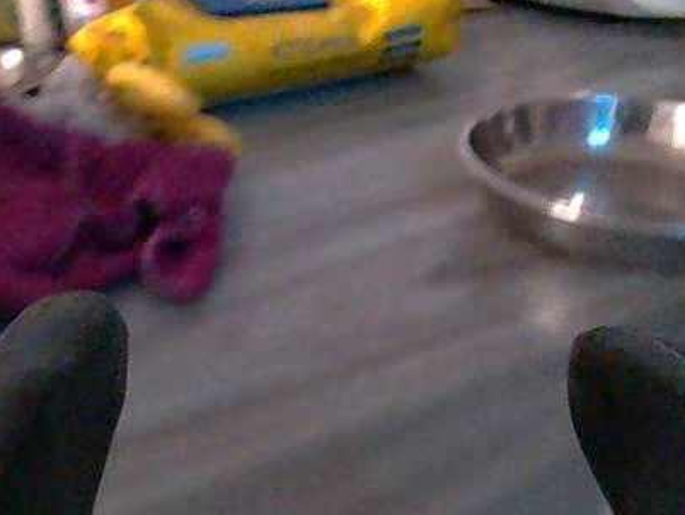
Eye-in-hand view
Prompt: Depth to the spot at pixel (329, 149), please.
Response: Roughly 0.372 meters.

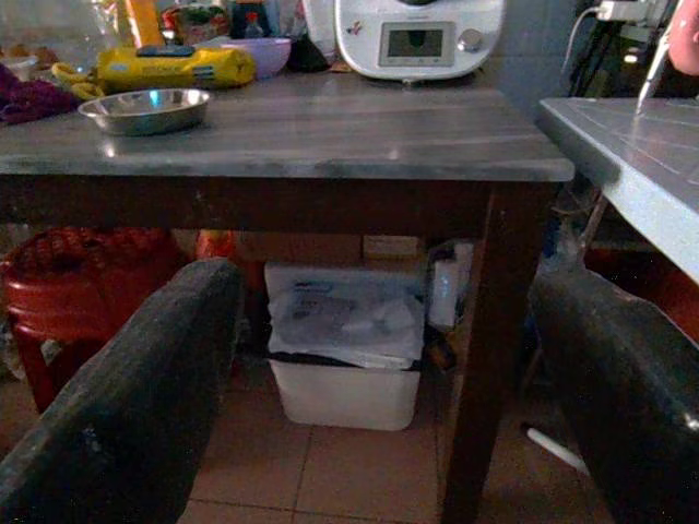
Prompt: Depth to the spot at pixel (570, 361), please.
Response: Roughly 0.084 meters.

